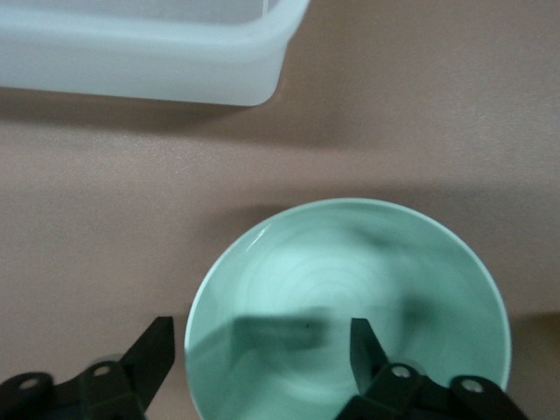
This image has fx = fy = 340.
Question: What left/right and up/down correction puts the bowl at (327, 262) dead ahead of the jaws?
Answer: 3.2 centimeters right and 3.9 centimeters up to line up with the bowl.

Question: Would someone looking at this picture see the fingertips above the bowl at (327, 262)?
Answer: No.

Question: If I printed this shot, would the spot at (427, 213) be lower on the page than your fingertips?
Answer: No.

